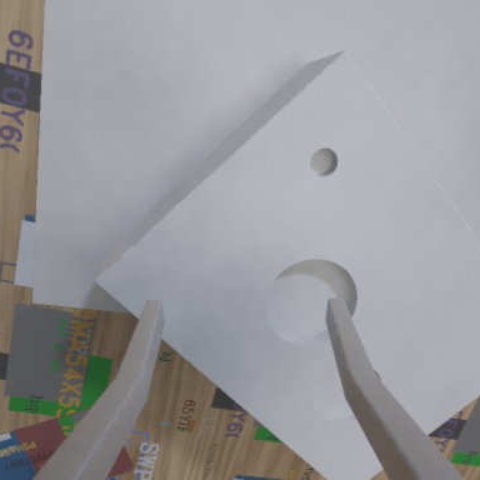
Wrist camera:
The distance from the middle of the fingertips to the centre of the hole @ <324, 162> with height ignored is 5.3 cm.
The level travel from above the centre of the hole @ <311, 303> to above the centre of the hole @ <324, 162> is 6.2 cm.
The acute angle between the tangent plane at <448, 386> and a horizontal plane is 0 deg.
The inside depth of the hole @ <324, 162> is 0.7 cm.
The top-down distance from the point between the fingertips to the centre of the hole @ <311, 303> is 4.6 cm.
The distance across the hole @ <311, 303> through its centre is 4.2 cm.
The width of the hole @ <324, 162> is 1.1 cm.
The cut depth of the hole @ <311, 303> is 0.8 cm.
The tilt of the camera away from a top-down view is 19 deg.
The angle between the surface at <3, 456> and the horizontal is 0 deg.
